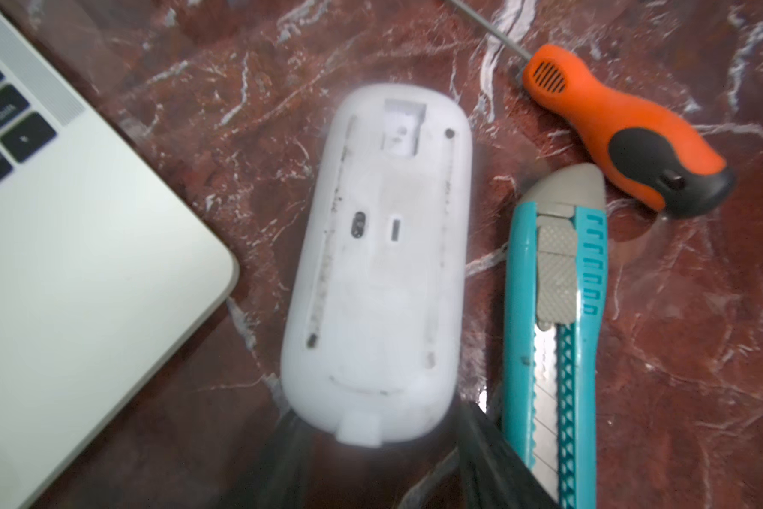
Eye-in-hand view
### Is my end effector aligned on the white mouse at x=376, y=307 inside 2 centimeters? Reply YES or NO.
NO

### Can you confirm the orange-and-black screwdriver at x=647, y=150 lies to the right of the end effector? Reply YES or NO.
YES

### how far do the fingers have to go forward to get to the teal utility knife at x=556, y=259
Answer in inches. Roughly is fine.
around 1 inch

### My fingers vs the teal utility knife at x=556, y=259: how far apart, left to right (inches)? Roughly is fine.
right by 2 inches

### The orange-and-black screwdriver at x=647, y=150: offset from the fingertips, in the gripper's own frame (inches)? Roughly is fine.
right by 4 inches; up by 3 inches; forward by 2 inches

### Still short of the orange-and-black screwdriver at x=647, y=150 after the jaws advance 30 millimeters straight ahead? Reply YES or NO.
YES

